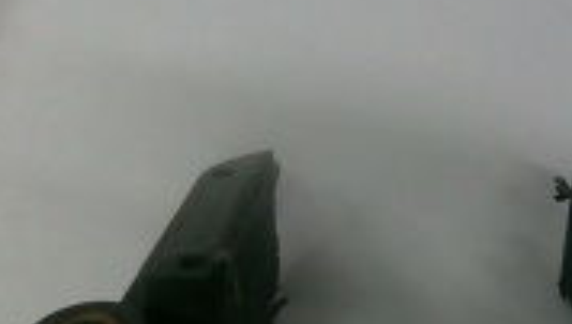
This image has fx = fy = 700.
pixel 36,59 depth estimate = 15.6 cm
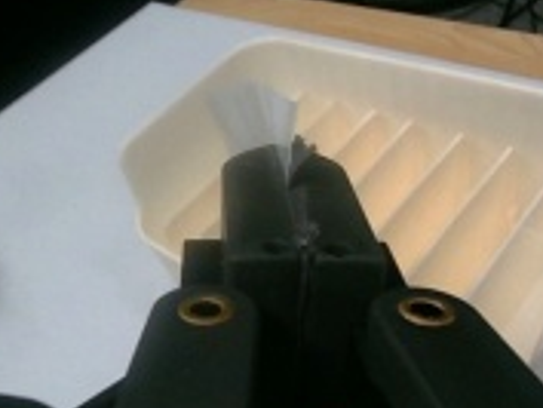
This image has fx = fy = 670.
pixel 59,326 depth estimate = 40.6 cm
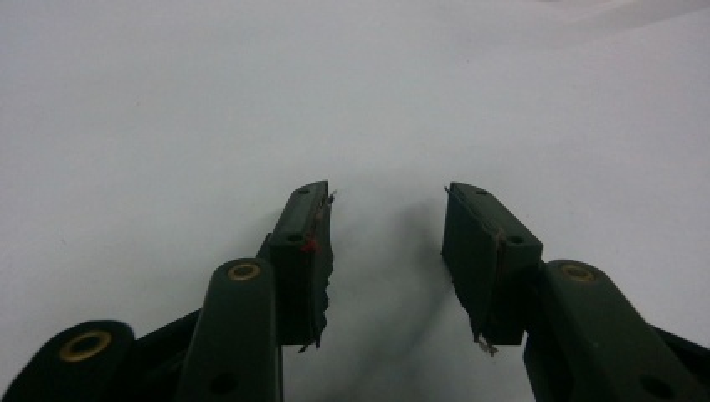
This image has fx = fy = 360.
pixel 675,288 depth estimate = 10.7 cm
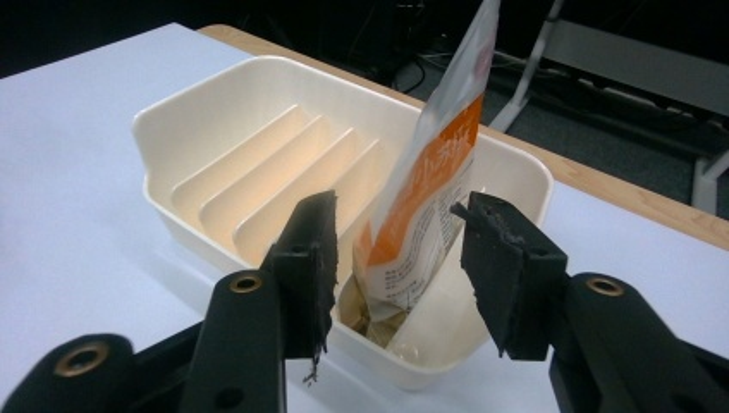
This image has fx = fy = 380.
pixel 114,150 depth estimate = 33.7 cm
